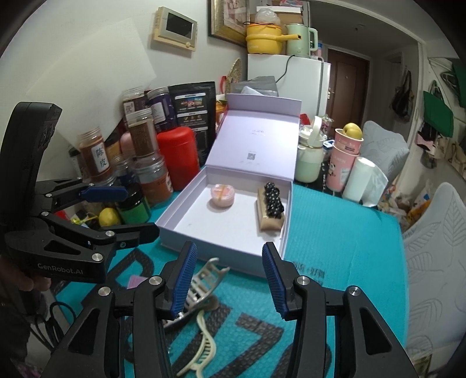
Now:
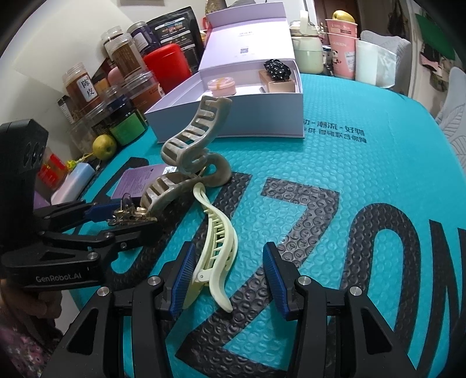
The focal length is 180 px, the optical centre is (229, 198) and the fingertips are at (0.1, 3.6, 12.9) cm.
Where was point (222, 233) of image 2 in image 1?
[209, 348]
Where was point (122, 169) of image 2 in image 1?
[128, 258]
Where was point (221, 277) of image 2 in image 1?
[203, 369]
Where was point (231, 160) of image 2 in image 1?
[220, 292]
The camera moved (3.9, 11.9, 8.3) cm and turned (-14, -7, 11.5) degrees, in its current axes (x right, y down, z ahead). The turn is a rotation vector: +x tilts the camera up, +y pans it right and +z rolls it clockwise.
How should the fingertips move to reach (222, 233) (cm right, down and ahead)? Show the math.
In image 1: (209, 348)
Lens distortion: too large to triangulate
Estimated depth ~ 13.2 cm
Right of the camera = (x - centre x) * depth / focal length = (222 - 229) * 13.2 / 180 = -0.5 cm
Down from the camera = (y - centre y) * depth / focal length = (233 - 198) * 13.2 / 180 = 2.6 cm
Offset = (right, down, depth) - fingertips = (-0.5, 2.6, 13.2) - (0.1, 3.6, 12.9) = (-0.6, -1.0, 0.3) cm
If I closed now, would that point be between the fingertips? maybe
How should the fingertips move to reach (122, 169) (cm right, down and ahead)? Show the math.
In image 1: (128, 258)
Lens distortion: too large to triangulate
Estimated depth ~ 25.4 cm
Right of the camera ~ -17.5 cm
Down from the camera ~ -4.7 cm
Offset = (right, down, depth) - fingertips = (-17.5, -4.7, 25.4) - (0.1, 3.6, 12.9) = (-17.6, -8.3, 12.5) cm
If I closed now, would that point be between the fingertips? no
